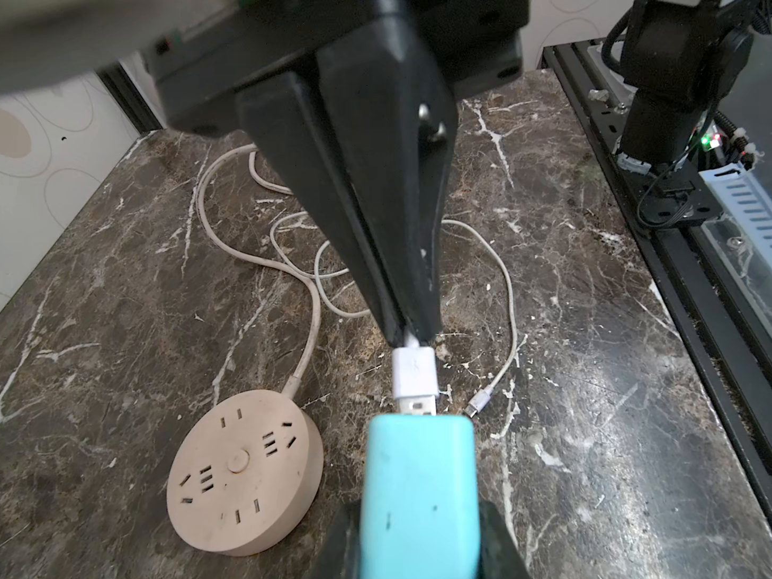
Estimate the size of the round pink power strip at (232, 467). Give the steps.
Physical span ≈ 10.4 cm
Opposite edges: (184, 441), (307, 509)
Span in pixels = √((307 - 184)² + (509 - 441)²) = 141 px
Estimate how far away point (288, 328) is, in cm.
34.3
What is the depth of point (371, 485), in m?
0.080
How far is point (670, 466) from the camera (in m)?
0.235
